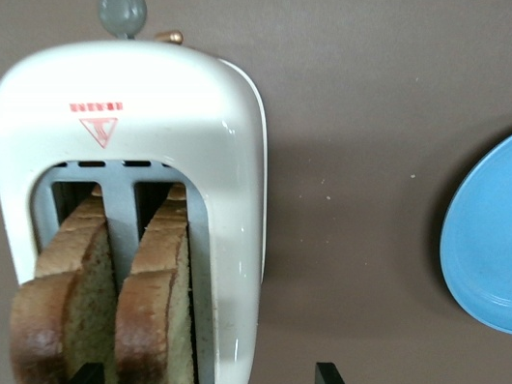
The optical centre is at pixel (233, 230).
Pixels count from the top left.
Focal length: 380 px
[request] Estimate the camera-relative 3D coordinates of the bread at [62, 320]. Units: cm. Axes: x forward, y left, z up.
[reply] (13.9, 6.4, -3.4)
